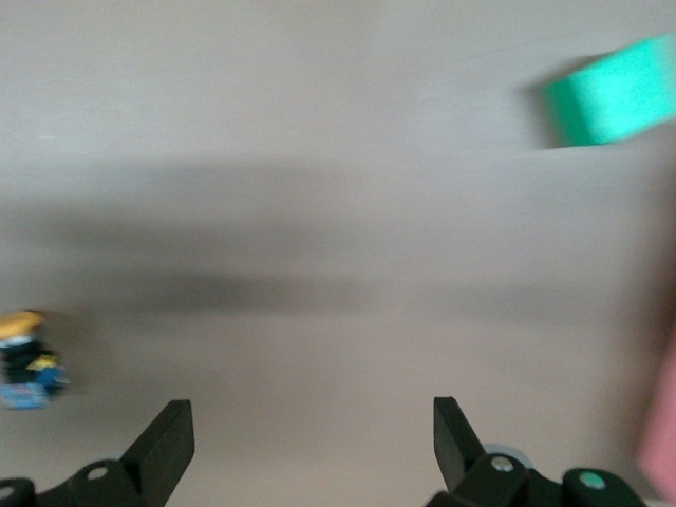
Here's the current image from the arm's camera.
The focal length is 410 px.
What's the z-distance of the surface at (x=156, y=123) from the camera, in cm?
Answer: 31
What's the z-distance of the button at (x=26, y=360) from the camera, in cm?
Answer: 34
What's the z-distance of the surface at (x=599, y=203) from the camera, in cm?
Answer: 31
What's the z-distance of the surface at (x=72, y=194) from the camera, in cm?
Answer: 33
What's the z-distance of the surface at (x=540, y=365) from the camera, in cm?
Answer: 35
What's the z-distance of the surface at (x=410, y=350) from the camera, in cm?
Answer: 35
